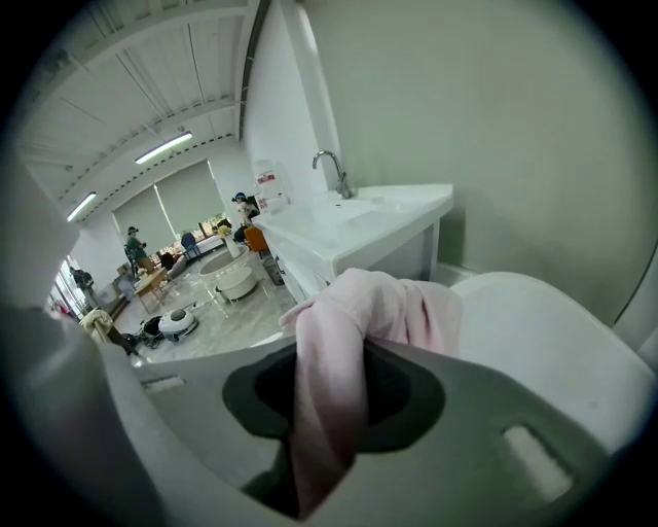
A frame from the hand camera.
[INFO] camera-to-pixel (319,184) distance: 1.1 m
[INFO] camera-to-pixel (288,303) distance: 1.4 m
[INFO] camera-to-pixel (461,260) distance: 0.6 m
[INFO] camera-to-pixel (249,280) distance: 1.7 m
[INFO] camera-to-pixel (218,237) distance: 4.3 m
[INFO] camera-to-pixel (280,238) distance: 0.4 m
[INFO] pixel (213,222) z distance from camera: 4.1 m
